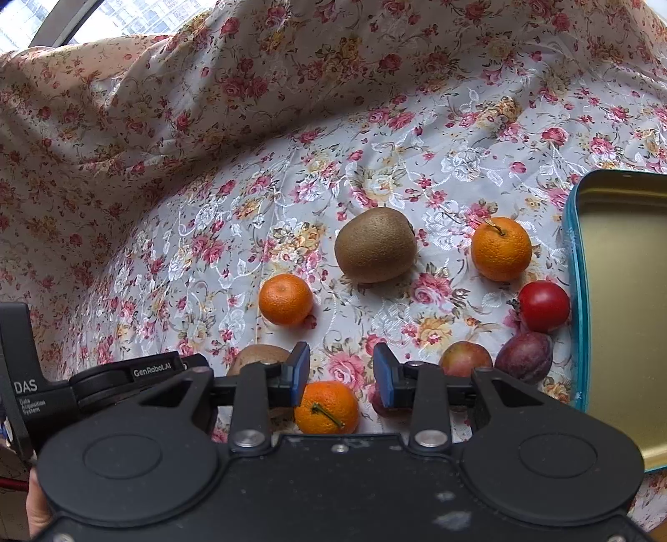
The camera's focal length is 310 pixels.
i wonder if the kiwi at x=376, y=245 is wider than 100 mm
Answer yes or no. No
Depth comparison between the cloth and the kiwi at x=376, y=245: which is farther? I'd go with the cloth.
